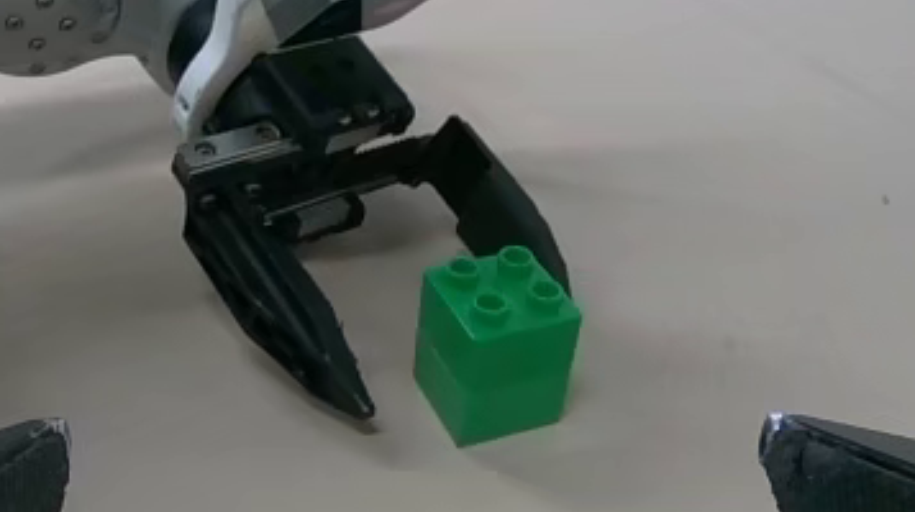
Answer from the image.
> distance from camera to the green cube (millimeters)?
244
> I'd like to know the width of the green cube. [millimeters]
43
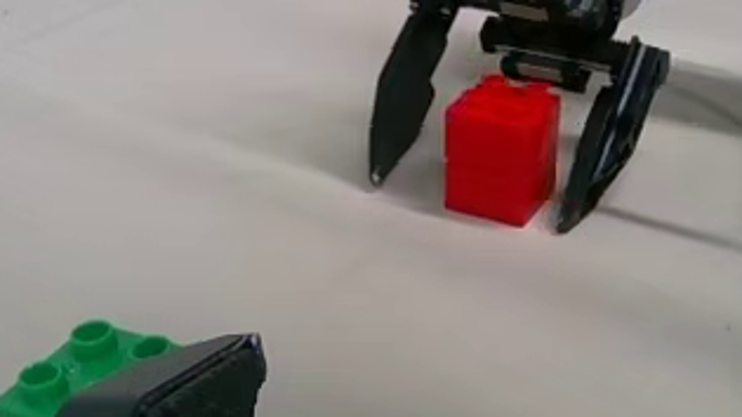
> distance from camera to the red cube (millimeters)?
303
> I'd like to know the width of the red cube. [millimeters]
36
